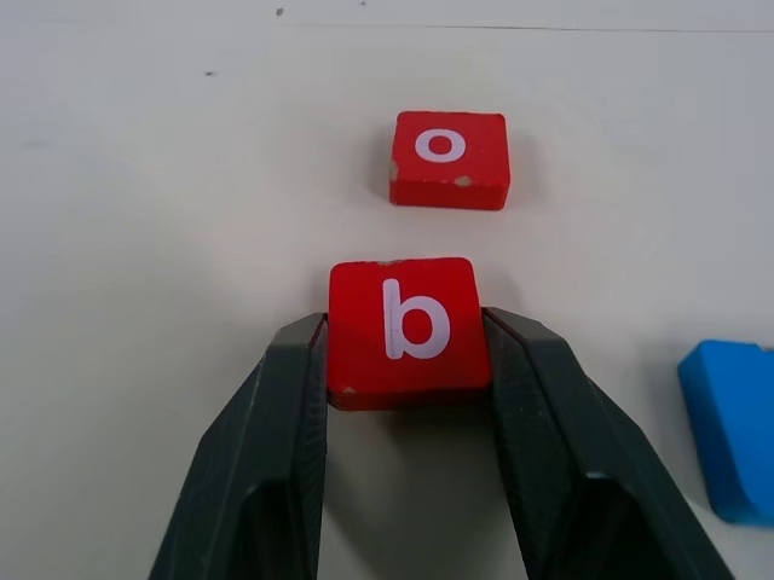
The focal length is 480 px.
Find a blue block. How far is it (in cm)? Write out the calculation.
Position in the image: (732, 410)
Endpoints: (726, 341), (726, 521)
Span in pixels = 521 - 341 = 180 px
Real span ≈ 3.4 cm
Depth = focal length * real span / span in pixels = 480 * 3.4 / 180 = 9.1 cm
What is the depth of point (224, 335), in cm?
11.7
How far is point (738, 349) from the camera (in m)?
0.096
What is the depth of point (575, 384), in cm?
6.8
